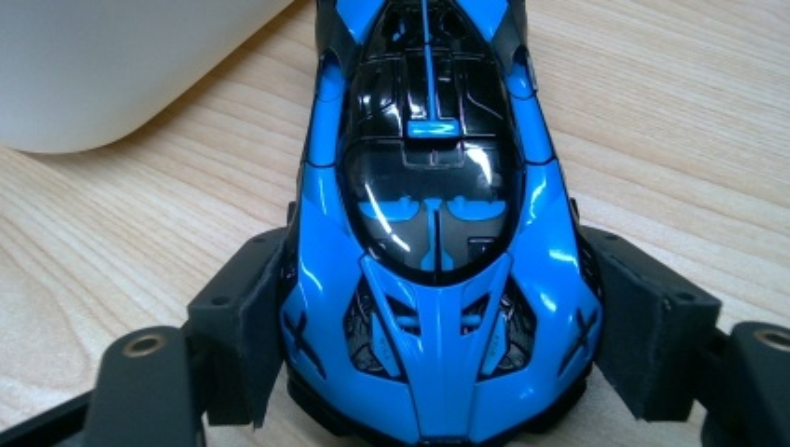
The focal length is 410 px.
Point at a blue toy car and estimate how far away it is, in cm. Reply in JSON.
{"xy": [440, 315], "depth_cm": 6.8}
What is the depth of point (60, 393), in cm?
9.6
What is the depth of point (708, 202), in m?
0.122
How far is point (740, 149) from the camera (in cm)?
13.3
